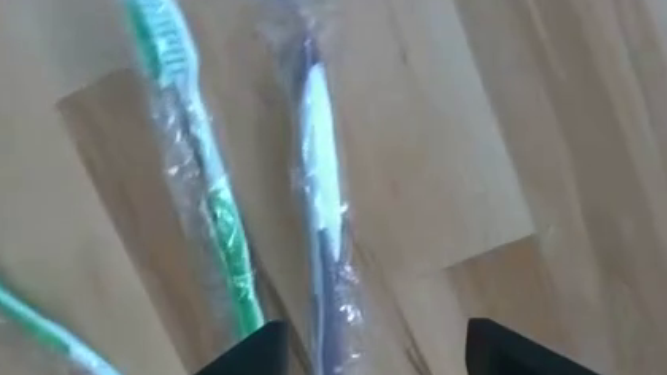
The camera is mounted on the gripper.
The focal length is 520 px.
From this camera angle, which side of the blue-and-white toothbrush at (321,169) should you search to find the green toothbrush at (200,154): right or left?

Left.

A horizontal scan of the image sees the blue-and-white toothbrush at (321,169) before the green toothbrush at (200,154). At which edge, left or right, does the scan finish?

Left.

